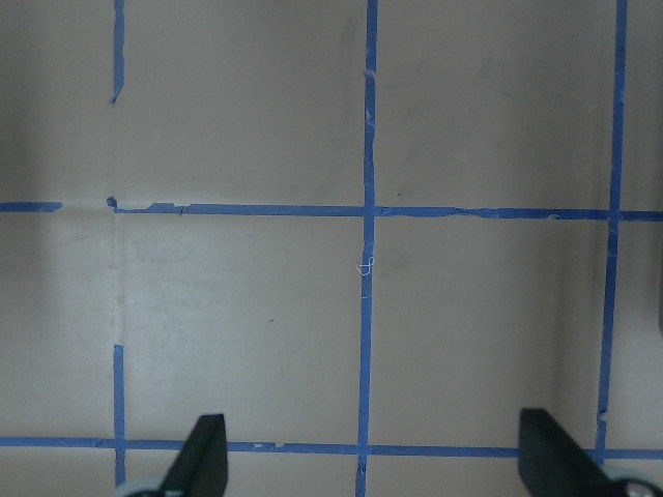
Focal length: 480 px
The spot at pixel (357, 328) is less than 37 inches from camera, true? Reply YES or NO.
YES
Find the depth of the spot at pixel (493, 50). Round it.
about 18 inches
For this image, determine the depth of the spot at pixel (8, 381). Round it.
about 19 inches
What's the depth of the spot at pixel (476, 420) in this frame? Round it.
about 19 inches
